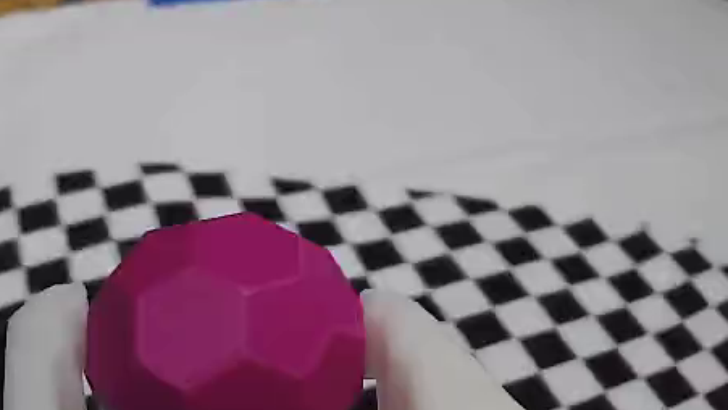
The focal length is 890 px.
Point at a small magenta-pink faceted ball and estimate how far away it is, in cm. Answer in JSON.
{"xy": [228, 333], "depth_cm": 10.4}
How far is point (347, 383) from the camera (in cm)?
11.1
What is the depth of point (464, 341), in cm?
33.5
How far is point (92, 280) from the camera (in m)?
0.352
